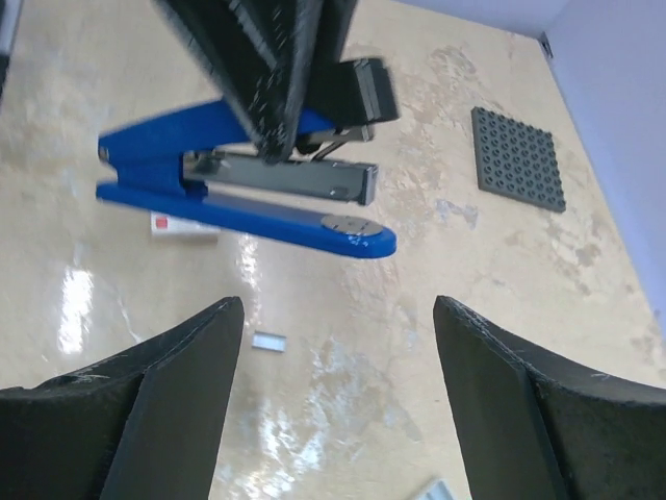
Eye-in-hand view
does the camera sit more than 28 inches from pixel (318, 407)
No.

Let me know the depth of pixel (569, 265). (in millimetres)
About 494 millimetres from the camera.

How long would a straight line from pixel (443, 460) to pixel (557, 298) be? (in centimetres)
23.6 centimetres or so.

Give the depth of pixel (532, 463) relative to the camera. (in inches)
2.9 inches from the camera.

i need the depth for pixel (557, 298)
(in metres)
Roughly 0.465 metres.

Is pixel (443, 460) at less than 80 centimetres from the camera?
Yes.

